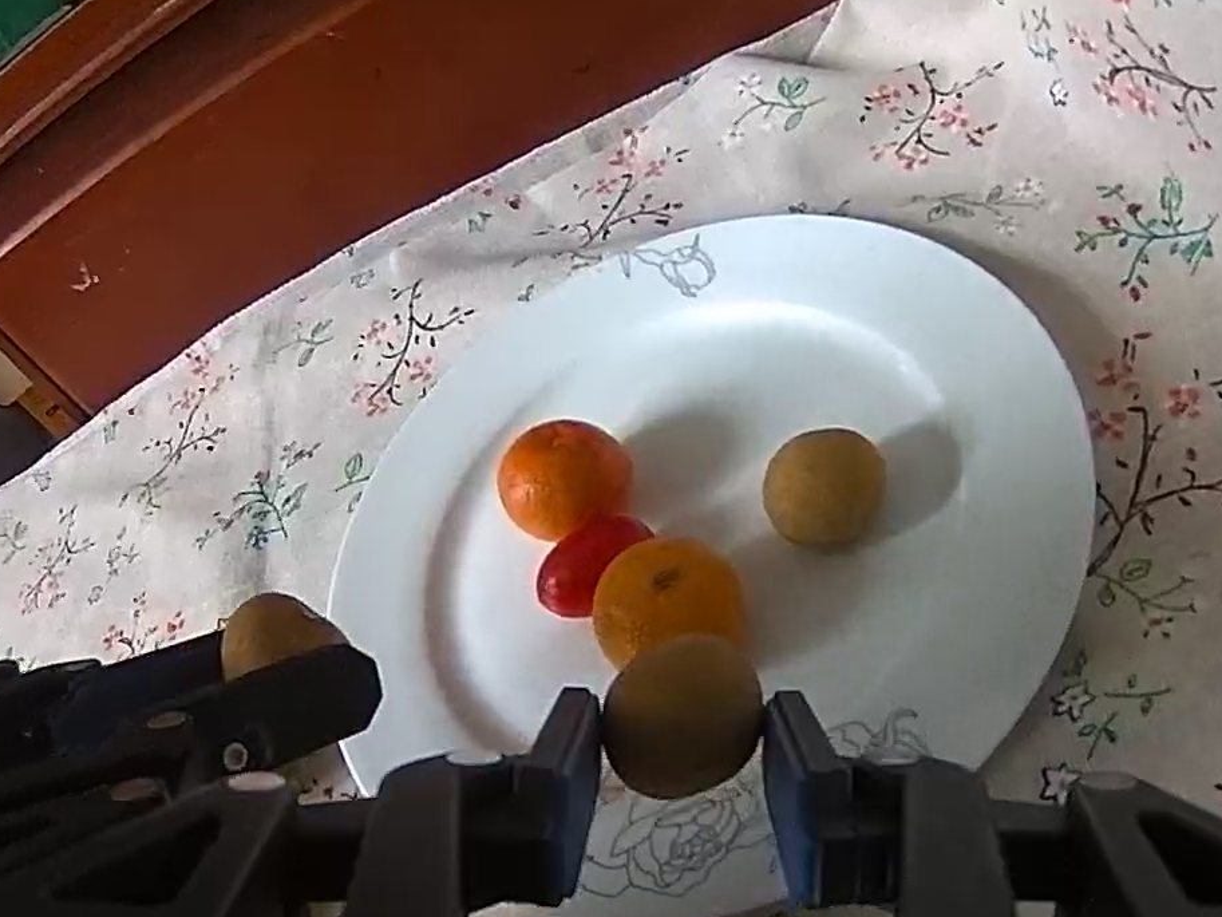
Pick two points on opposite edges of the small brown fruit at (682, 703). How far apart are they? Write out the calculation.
Real size ≈ 2.4 cm
Edge pixels: (682, 636), (682, 797)
Apparent size = 797 - 636 = 161 px
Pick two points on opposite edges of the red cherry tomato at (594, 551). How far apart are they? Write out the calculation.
Real size ≈ 2.9 cm
Edge pixels: (549, 609), (622, 516)
Apparent size = √((622 - 549)² + (609 - 516)²) = 118 px
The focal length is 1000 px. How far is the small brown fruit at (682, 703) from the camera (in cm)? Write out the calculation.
Distance from the camera = focal length × real size / apparent size = 1000 × 2.4 / 161 = 14.9 cm
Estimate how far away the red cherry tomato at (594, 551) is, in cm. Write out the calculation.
Distance from the camera = focal length × real size / apparent size = 1000 × 2.9 / 118 = 24.6 cm
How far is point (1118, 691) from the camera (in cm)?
18.3
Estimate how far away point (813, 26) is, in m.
0.350
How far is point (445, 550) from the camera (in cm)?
27.7
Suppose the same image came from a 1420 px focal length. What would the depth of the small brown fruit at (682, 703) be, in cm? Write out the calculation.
Distance from the camera = focal length × real size / apparent size = 1420 × 2.4 / 161 = 21.2 cm
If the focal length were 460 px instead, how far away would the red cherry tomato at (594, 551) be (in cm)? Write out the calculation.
Distance from the camera = focal length × real size / apparent size = 460 × 2.9 / 118 = 11.3 cm
